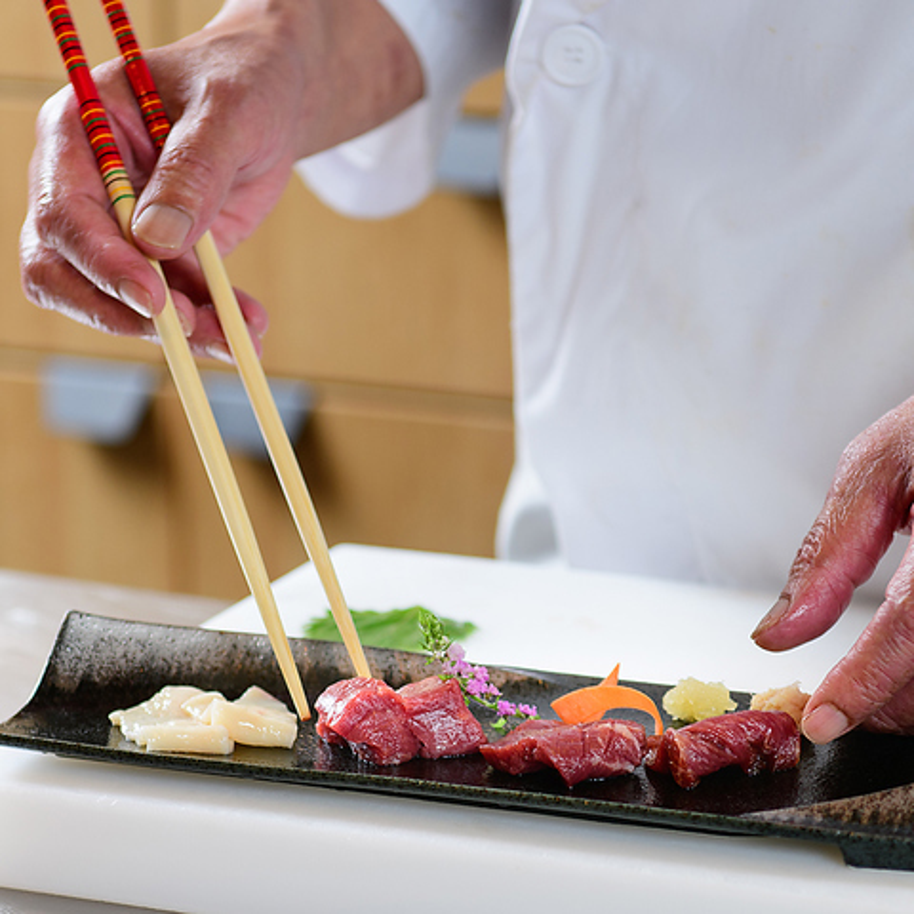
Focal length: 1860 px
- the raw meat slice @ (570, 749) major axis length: 5 cm.
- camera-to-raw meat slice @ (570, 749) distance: 57 cm.
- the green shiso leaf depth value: 74 cm.
